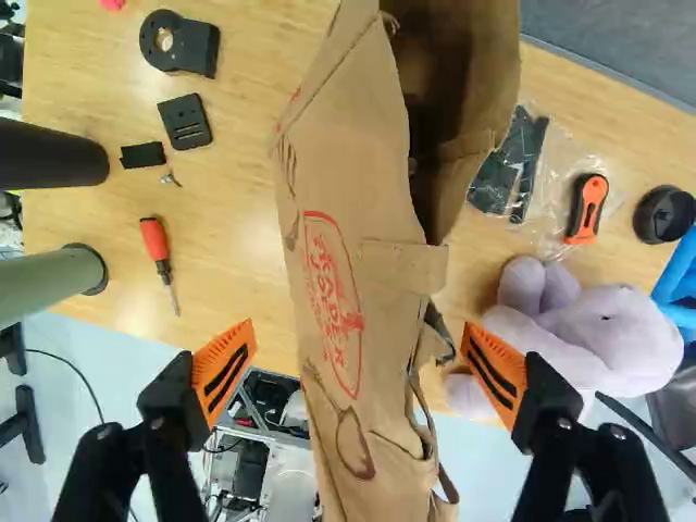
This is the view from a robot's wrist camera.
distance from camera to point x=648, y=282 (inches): 16.9
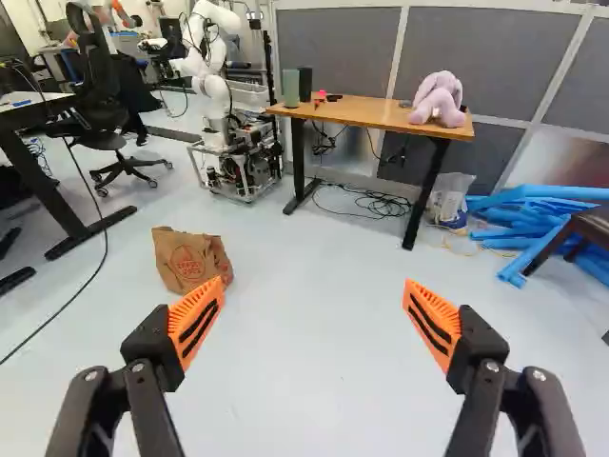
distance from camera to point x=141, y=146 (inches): 109.1
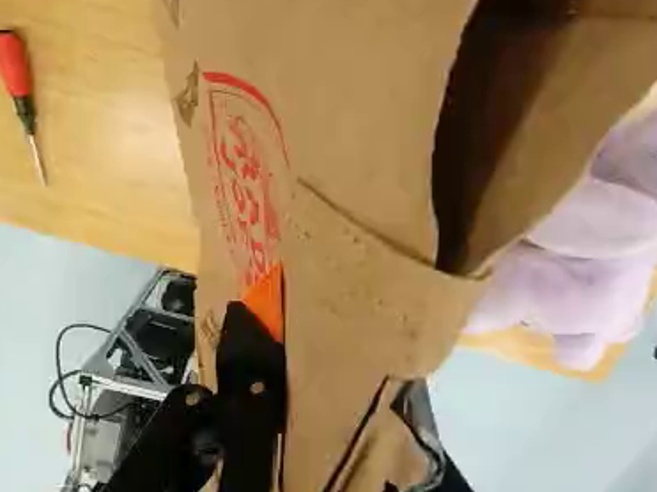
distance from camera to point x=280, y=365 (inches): 5.2
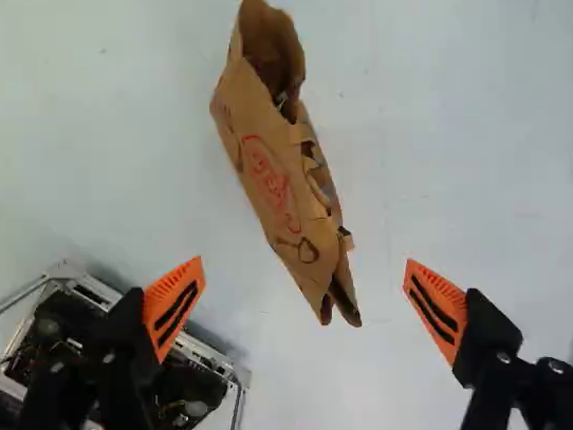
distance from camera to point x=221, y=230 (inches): 25.0
